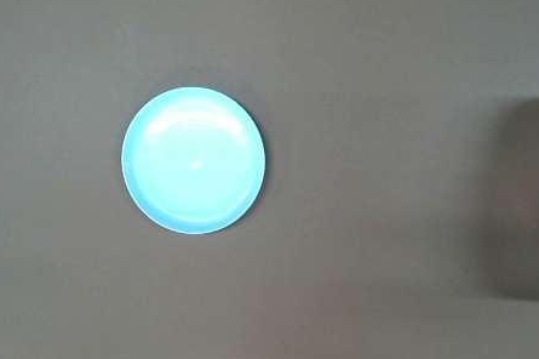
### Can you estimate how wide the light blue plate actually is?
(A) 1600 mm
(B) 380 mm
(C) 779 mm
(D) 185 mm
(D) 185 mm

